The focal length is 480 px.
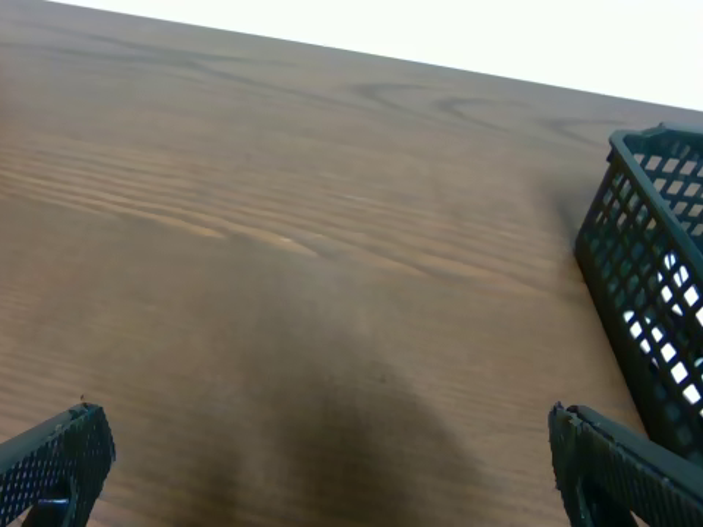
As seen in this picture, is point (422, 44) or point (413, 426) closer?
point (413, 426)

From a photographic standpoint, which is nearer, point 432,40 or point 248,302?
point 248,302

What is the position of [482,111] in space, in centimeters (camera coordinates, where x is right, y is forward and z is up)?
(13.3, 49.3, 15.5)

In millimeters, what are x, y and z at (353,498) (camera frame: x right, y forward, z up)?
(1, 211, -105)

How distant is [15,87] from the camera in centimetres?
40.4

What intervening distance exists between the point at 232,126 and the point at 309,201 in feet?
0.384

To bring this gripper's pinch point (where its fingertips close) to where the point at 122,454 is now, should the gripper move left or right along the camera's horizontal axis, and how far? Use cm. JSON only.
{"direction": "left", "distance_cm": 9.7}

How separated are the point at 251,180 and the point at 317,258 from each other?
3.67 inches

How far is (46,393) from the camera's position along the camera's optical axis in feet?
0.723

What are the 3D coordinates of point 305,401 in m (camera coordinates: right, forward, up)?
(-0.024, 0.239, -0.070)

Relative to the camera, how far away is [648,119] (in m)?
0.536

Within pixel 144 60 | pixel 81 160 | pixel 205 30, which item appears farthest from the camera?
pixel 205 30

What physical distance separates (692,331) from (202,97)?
16.02 inches

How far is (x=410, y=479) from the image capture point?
0.221 metres

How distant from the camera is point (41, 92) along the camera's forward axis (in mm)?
403

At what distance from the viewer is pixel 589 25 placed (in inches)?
20.85

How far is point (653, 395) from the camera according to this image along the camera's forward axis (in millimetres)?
254

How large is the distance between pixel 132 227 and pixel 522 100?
42.4 centimetres

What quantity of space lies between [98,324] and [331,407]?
13.4 cm

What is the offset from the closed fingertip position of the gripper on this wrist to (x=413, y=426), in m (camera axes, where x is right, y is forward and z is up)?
(0.037, 0.145, -0.048)

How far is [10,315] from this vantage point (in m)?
0.246

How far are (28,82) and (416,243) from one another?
0.379 m

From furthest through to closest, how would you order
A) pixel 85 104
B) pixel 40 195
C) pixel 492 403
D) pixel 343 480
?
pixel 85 104, pixel 40 195, pixel 492 403, pixel 343 480

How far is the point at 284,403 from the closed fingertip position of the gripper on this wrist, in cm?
15.0

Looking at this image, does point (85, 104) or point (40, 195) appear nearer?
point (40, 195)

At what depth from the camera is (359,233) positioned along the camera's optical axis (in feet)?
1.099

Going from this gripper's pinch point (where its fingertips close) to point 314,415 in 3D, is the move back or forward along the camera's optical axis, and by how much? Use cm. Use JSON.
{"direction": "forward", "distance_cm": 14.1}
